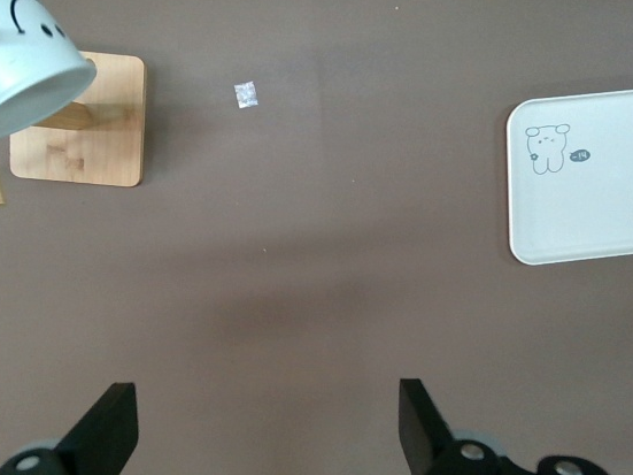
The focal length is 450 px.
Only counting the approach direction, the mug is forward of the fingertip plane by 0.122 meters.
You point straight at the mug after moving 0.172 meters to the left and 0.148 meters up.
